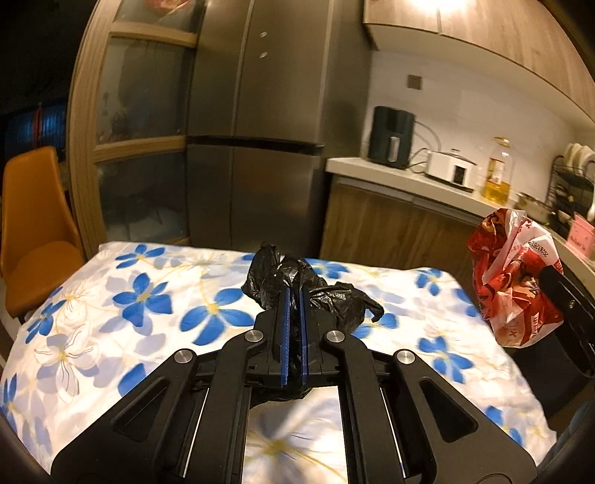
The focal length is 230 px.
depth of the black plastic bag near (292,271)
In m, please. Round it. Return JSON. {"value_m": 0.13}
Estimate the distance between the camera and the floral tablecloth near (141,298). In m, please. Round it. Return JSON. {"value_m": 0.26}
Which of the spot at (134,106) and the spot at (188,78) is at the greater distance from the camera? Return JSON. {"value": "spot at (188,78)"}
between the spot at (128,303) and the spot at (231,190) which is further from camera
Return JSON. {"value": "spot at (231,190)"}
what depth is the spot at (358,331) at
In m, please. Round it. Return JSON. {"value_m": 0.27}
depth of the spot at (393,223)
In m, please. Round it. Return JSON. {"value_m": 0.79}
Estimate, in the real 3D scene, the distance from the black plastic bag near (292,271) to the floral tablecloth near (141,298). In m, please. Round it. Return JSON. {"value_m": 0.26}
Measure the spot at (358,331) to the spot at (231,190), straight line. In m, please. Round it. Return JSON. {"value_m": 0.81}
